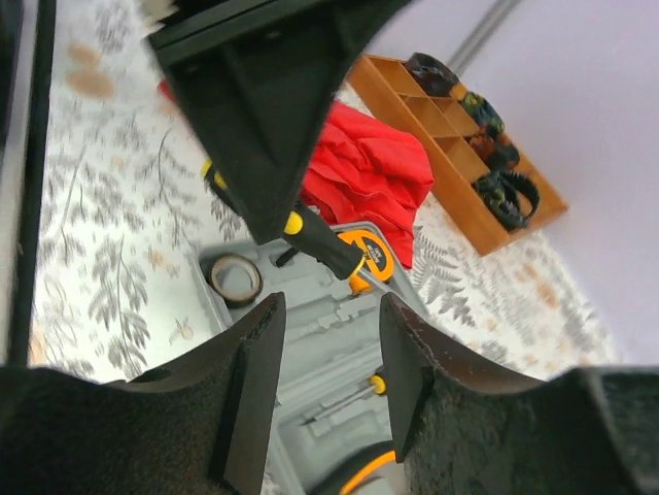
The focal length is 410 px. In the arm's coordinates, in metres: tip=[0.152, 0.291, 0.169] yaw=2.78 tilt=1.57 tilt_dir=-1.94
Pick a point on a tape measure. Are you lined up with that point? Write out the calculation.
Tape measure: pixel (381, 263)
Going straight down, the gripper lands at: (214, 424)
Gap right in the image ≈ 0.125 m
Gap up in the image ≈ 0.159 m
Image right, in the arm's axes = (cos(yaw), sin(yaw)) = (cos(2.78), sin(2.78)) = (-0.935, 0.354)
Image up, in the arm's axes = (-sin(yaw), cos(yaw)) = (-0.354, -0.935)
Move = gap right × image right + gap up × image up = 0.125 × (-0.935, 0.354) + 0.159 × (-0.354, -0.935) = (-0.173, -0.104) m
Target = tip + move = (0.152, 0.291) + (-0.173, -0.104) = (-0.021, 0.187) m
Distance to move = √((-0.173)² + (-0.104)²) = 0.202 m
Lined up (within 0.02 m)? 0.202 ≥ 0.02, so no
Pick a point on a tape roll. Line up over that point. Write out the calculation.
Tape roll: pixel (234, 277)
Going straight down, the gripper lands at: (214, 424)
Gap right in the image ≈ -0.009 m (measured in the arm's xy plane; from this camera angle, the point appears right of the landing spot)
Gap up in the image ≈ 0.105 m
Image right, in the arm's axes = (cos(yaw), sin(yaw)) = (cos(2.78), sin(2.78)) = (-0.935, 0.354)
Image up, in the arm's axes = (-sin(yaw), cos(yaw)) = (-0.354, -0.935)
Move = gap right × image right + gap up × image up = -0.009 × (-0.935, 0.354) + 0.105 × (-0.354, -0.935) = (-0.029, -0.101) m
Target = tip + move = (0.152, 0.291) + (-0.029, -0.101) = (0.123, 0.190) m
Distance to move = √((-0.029)² + (-0.101)²) = 0.105 m
Lined up before the move (within 0.02 m)? 0.105 ≥ 0.02, so no
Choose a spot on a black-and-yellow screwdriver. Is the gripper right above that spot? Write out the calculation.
Black-and-yellow screwdriver: pixel (307, 232)
Going straight down, the gripper lands at: (214, 424)
Gap right in the image ≈ -0.006 m (measured in the arm's xy plane; from this camera angle, the point appears right of the landing spot)
Gap up in the image ≈ 0.042 m
Image right, in the arm's axes = (cos(yaw), sin(yaw)) = (cos(2.78), sin(2.78)) = (-0.935, 0.354)
Image up, in the arm's axes = (-sin(yaw), cos(yaw)) = (-0.354, -0.935)
Move = gap right × image right + gap up × image up = -0.006 × (-0.935, 0.354) + 0.042 × (-0.354, -0.935) = (-0.009, -0.041) m
Target = tip + move = (0.152, 0.291) + (-0.009, -0.041) = (0.143, 0.250) m
Distance to move = √((-0.009)² + (-0.041)²) = 0.042 m
Lined up (within 0.02 m)? 0.042 ≥ 0.02, so no
